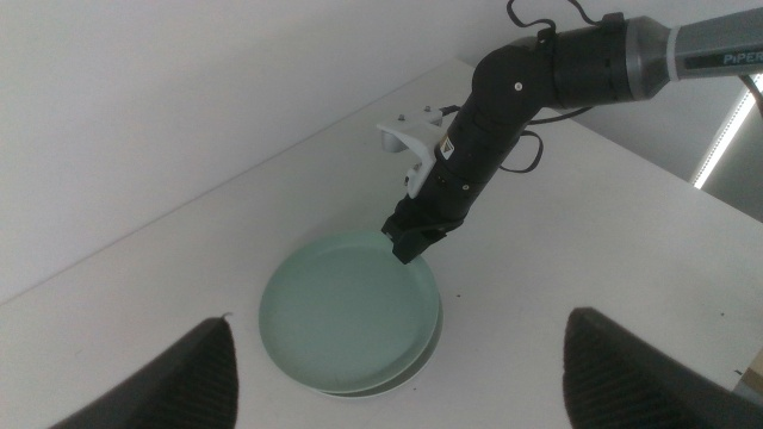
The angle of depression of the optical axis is 47 deg.
